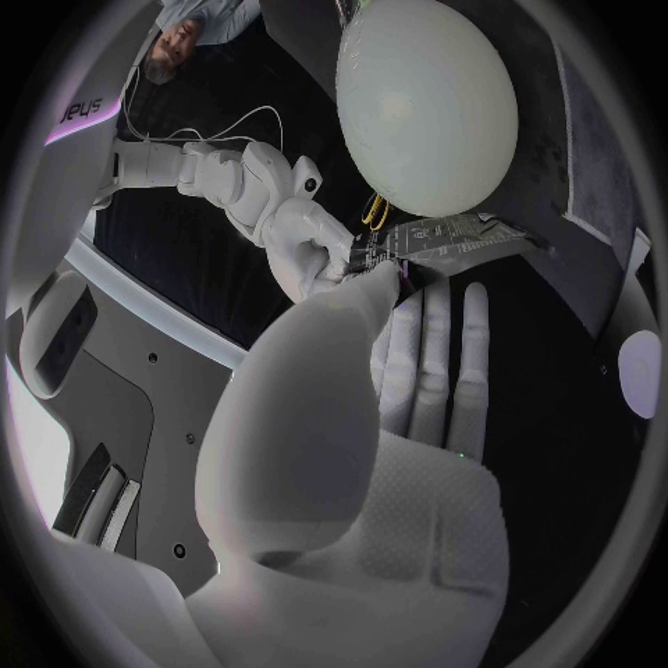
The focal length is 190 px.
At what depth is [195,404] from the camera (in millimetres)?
1152

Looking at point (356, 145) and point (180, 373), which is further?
point (180, 373)

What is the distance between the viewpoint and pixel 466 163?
91 mm

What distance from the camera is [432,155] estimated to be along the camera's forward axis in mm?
94

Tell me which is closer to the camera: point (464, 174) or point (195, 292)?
point (464, 174)

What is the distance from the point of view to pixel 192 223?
0.86 m

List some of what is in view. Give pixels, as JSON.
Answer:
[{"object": "packet", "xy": [452, 237]}]

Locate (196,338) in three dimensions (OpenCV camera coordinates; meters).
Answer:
(-1.157, 0.027, 1.317)

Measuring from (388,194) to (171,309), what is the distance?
1.80 meters

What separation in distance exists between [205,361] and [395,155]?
167.3cm

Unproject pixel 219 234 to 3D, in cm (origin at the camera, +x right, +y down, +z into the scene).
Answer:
(-69.0, -47.5, 92.8)

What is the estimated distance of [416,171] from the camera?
0.11 m

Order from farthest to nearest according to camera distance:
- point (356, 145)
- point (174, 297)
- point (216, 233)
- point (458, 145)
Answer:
1. point (174, 297)
2. point (216, 233)
3. point (356, 145)
4. point (458, 145)

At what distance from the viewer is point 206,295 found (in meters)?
1.21

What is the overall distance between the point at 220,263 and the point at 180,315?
0.66 meters

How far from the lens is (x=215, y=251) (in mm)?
992

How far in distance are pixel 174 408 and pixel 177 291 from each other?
2.368 feet

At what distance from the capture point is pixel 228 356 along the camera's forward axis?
1451 millimetres
